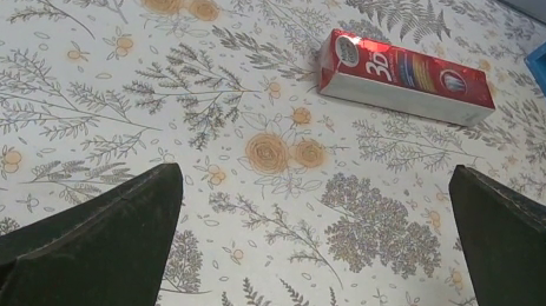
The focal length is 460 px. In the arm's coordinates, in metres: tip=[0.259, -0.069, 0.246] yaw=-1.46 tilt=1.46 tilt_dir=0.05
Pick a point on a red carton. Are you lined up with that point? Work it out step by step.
Red carton: at (368, 71)
Going straight down, the gripper lands at: (173, 302)
Gap right in the image: about 0.144 m
Gap up in the image: about 0.223 m
Image right, in the arm's axes = (cos(yaw), sin(yaw)) = (cos(-1.46), sin(-1.46)) = (0.111, -0.994)
Image up, in the arm's axes = (-sin(yaw), cos(yaw)) = (0.994, 0.111)
Move = gap right * image right + gap up * image up = 0.144 * (0.111, -0.994) + 0.223 * (0.994, 0.111) = (0.238, -0.118) m
Target = tip + move = (0.259, -0.069) + (0.238, -0.118) = (0.497, -0.187) m
Length of the move = sqrt(0.238^2 + (-0.118)^2) = 0.266 m
Lined up (within 0.02 m)? 0.266 >= 0.02, so no
